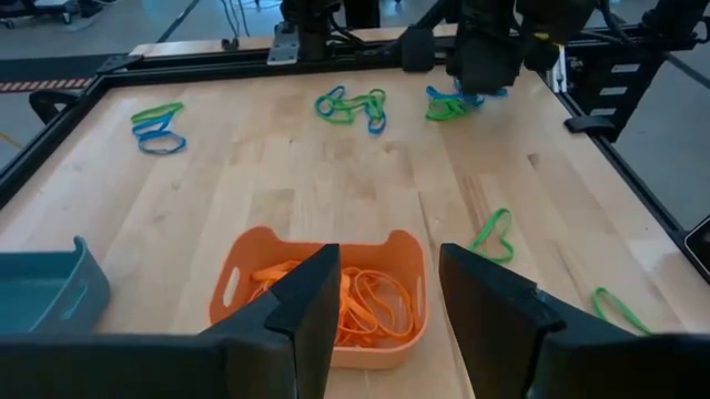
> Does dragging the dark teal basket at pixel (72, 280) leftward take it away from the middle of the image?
Yes
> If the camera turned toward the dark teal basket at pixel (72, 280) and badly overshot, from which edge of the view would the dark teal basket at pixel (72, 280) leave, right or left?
Right
